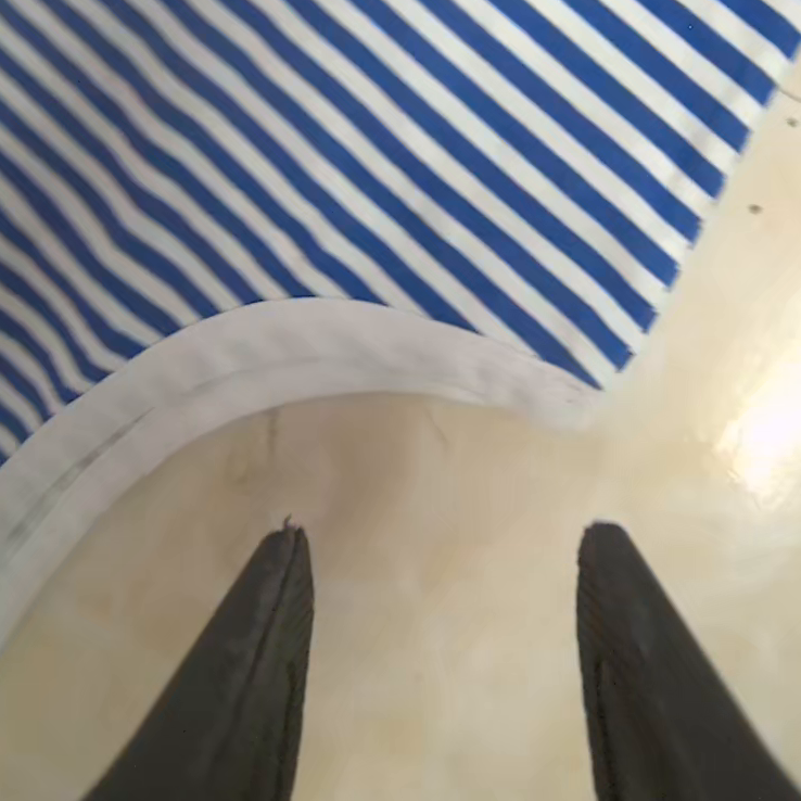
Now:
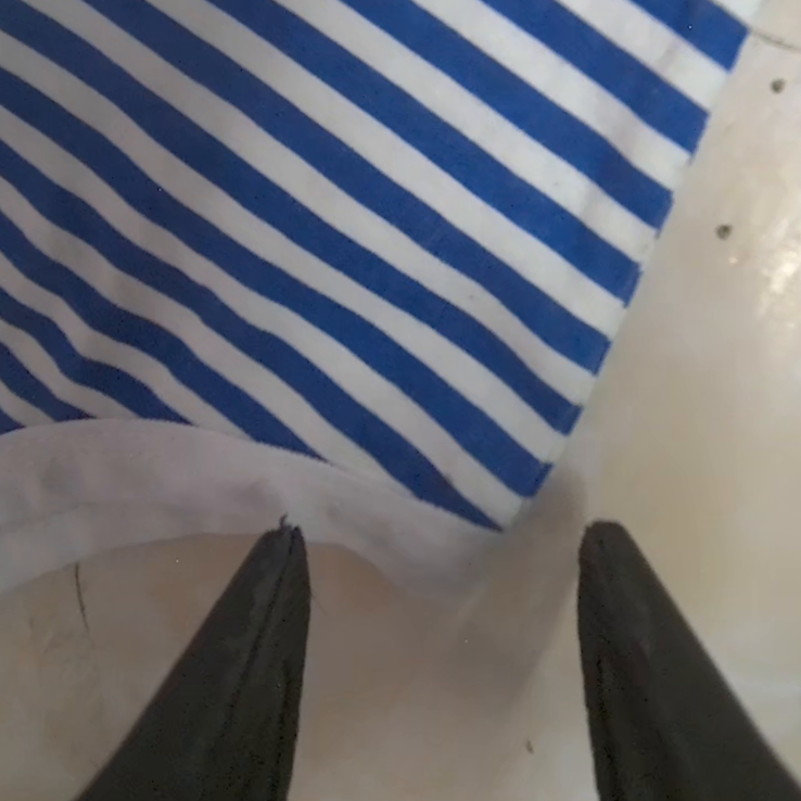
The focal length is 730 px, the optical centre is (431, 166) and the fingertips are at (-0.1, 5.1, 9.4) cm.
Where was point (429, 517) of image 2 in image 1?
[556, 377]
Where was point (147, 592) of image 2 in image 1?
[324, 439]
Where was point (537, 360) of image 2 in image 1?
[633, 276]
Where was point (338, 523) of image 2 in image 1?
[489, 383]
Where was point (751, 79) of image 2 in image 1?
[775, 119]
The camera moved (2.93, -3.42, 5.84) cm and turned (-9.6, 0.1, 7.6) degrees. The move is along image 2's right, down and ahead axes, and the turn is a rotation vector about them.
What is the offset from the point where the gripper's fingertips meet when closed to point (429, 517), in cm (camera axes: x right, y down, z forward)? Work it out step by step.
In image 1: (556, 377)
Lens distortion: small
Without the rotation = (556, 377) rotated by (9.6, -0.1, -7.6) degrees = (569, 232)
Disparity in y = 232 - 517 = -285 px
Pixels from centre = 232 - 166 = 66 px
Depth = (focal length * move down - pixels from centre * move ahead) / disparity = (730 * (-3.42) - 66 * 5.84) / (-285) = (-2496.6 - 385.44) / (-285) = -2882.04 / (-285) = 10.1 cm
Right of the camera: about 0.0 cm
Down from the camera: about 4.5 cm
From the fingertips = (right, down, depth) - fingertips = (0.0, 4.5, 10.1) - (-0.1, 5.1, 9.4) = (0.1, -0.6, 0.7) cm
Between the fingers? maybe
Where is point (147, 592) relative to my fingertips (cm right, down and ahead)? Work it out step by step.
In image 1: (324, 439)
Lens distortion: small
Without the rotation = (324, 439) rotated by (9.6, -0.1, -7.6) degrees = (355, 318)
Disparity in y = 318 - 592 = -274 px
Pixels from centre = 318 - 166 = 152 px
Depth = (focal length * move down - pixels from centre * move ahead) / disparity = (730 * (-3.42) - 152 * 5.84) / (-274) = (-2496.6 - 887.68) / (-274) = -3384.28 / (-274) = 12.4 cm
Right of the camera: about -4.8 cm
Down from the camera: about 6.8 cm
From the fingertips = (right, down, depth) - fingertips = (-4.8, 6.8, 12.4) - (-0.1, 5.1, 9.4) = (-4.7, 1.7, 3.0) cm
Between the fingers? no
